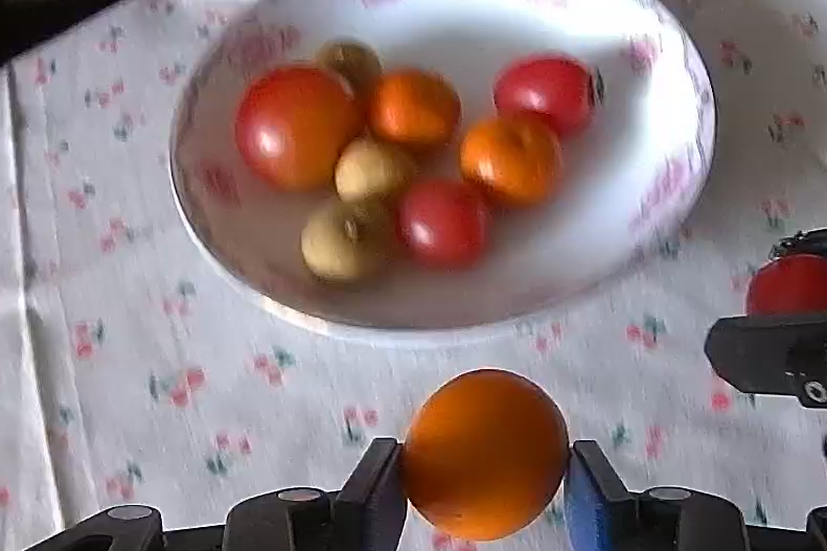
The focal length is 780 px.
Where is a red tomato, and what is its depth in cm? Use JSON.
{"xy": [549, 85], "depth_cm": 25.7}
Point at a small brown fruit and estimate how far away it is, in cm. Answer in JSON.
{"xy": [346, 236], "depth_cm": 22.2}
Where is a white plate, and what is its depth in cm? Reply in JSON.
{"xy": [462, 9], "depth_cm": 30.3}
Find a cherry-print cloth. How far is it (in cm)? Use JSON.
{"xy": [3, 345], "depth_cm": 23.9}
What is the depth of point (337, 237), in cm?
22.2
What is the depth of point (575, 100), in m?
0.257
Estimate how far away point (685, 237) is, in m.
0.260
